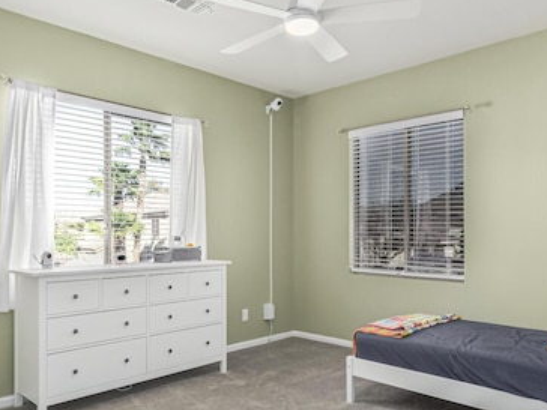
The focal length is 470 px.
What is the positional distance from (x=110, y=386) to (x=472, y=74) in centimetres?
378

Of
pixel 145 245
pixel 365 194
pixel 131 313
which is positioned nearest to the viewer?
pixel 131 313

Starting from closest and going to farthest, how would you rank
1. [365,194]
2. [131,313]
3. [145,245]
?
1. [131,313]
2. [145,245]
3. [365,194]

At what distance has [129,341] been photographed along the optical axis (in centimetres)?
333

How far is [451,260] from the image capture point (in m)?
4.11

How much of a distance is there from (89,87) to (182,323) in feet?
6.58

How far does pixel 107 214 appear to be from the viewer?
381cm

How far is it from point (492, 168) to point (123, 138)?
3.08 m

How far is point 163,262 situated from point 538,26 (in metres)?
3.42

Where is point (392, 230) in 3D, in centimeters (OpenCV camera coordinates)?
(117, 25, 455)

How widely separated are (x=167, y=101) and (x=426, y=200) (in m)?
2.53

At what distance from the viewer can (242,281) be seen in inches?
191

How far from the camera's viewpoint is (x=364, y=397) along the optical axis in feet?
10.8

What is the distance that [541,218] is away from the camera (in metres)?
3.60

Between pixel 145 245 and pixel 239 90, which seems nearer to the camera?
pixel 145 245

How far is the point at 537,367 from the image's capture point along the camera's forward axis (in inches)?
94.7

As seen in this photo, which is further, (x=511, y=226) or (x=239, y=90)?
(x=239, y=90)

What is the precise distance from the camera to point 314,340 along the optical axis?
5.08 metres

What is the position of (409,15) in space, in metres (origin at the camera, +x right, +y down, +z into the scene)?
(0.71, -0.98, 2.49)

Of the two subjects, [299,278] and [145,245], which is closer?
[145,245]

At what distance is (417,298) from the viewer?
4313 millimetres

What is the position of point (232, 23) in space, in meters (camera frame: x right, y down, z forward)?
(-0.30, -1.32, 3.49)

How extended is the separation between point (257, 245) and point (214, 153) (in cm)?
109
